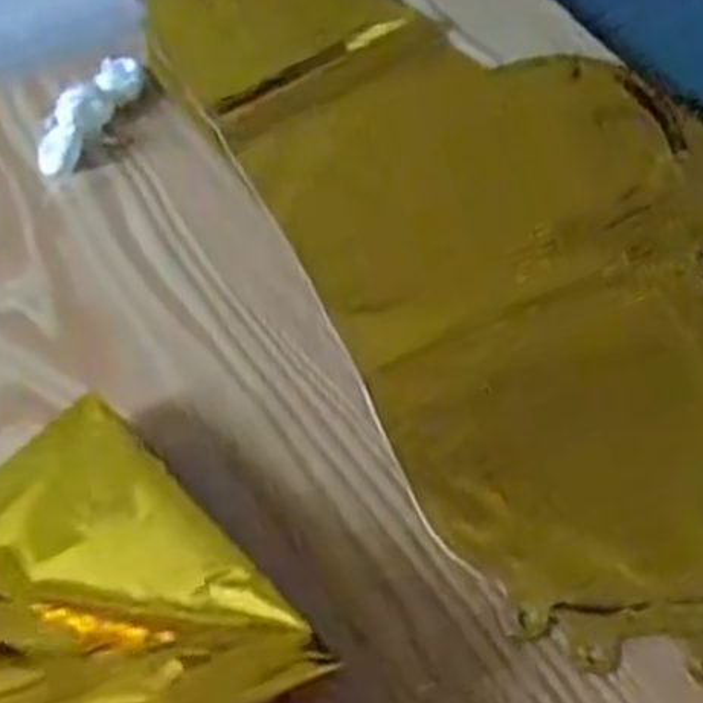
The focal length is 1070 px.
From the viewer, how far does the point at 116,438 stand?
357 millimetres

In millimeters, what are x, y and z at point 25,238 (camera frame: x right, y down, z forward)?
(-130, -45, 421)

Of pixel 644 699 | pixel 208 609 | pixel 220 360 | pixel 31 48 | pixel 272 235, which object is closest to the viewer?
pixel 208 609

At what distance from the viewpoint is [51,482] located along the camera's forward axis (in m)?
0.350

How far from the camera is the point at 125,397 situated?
378mm

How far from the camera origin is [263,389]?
1.278 feet

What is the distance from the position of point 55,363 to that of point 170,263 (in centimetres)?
6.4

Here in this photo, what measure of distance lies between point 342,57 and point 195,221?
122mm

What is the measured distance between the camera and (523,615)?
35.4 centimetres

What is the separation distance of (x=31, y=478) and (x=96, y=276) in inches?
3.66

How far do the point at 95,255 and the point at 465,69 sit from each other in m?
0.196

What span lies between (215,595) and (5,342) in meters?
0.142

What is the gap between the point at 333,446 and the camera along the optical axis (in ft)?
1.248

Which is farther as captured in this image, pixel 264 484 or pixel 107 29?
pixel 107 29

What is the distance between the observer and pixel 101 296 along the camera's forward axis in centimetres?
40.7

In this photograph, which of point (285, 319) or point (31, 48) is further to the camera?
point (31, 48)

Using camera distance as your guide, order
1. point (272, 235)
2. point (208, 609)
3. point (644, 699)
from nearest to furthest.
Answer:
point (208, 609) < point (644, 699) < point (272, 235)

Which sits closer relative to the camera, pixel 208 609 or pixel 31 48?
pixel 208 609

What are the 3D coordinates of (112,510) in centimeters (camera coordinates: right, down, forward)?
(-7.6, 5.0, 33.9)

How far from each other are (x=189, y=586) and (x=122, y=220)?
17.4cm

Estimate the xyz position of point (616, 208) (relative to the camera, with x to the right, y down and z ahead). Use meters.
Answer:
(0.110, -0.060, 0.447)

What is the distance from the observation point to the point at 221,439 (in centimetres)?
37.3

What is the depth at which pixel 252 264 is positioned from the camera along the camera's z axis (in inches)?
16.76
